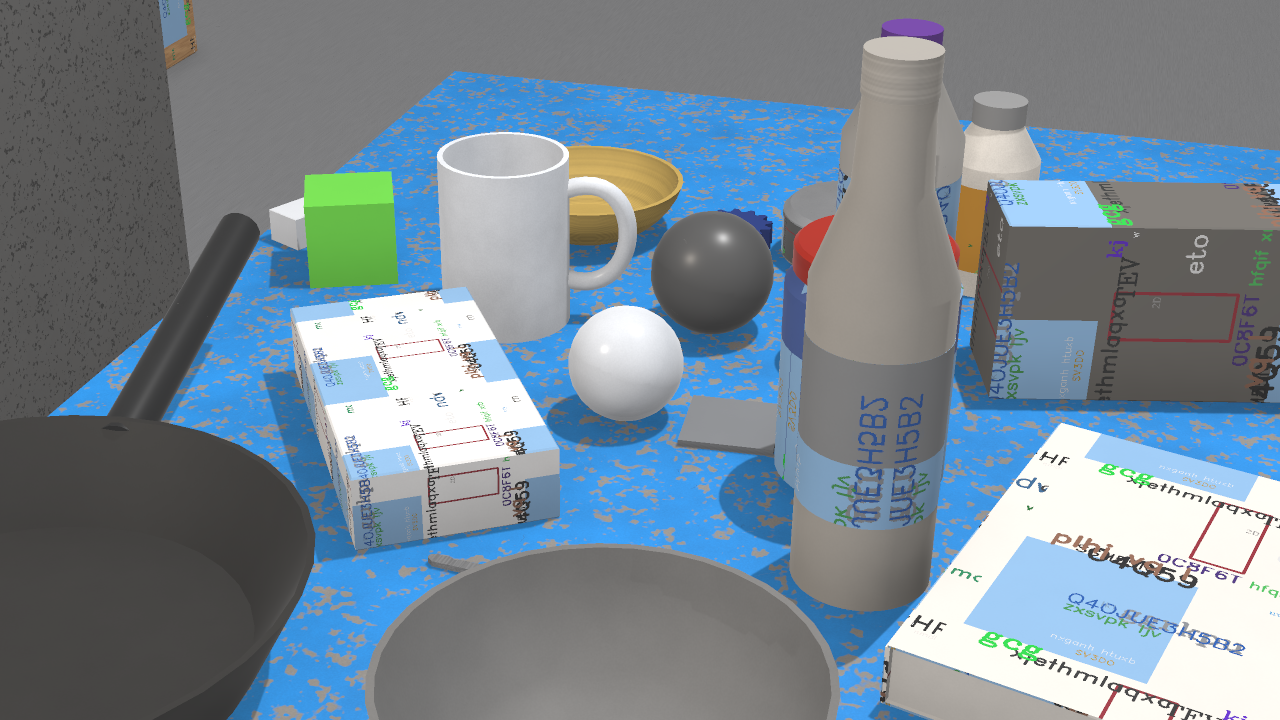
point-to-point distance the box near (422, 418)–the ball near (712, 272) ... 20 cm.
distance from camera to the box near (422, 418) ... 78 cm.
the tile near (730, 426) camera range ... 84 cm.
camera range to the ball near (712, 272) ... 90 cm.
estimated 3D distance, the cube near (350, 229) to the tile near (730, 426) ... 27 cm.
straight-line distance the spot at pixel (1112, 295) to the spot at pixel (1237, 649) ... 25 cm.
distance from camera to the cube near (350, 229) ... 97 cm.
